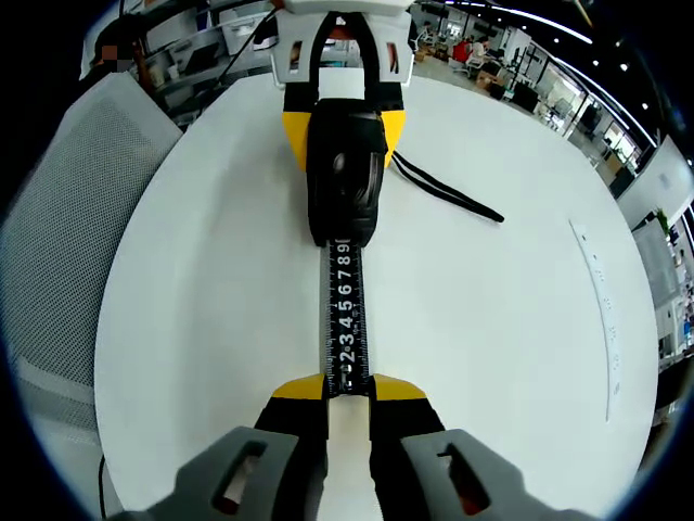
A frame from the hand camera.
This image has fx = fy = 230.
In this photo, of the spot at pixel 526,164 and the spot at pixel 329,452, the more distant one is the spot at pixel 526,164.
The additional distance from the camera to the spot at pixel 190,220, beyond the spot at pixel 376,105, is 0.040 m.
The distance from the camera to the tape measure seen at 345,175 is 0.118 m.
The spot at pixel 400,183 sits 0.197 m from the camera.
The distance between the lens and the spot at pixel 249,215 is 0.171 m.
The spot at pixel 181,185 appears at a camera distance of 0.187 m.
The Euclidean distance from the tape measure seen at 345,175 to the spot at pixel 190,220 measures 0.150 m.
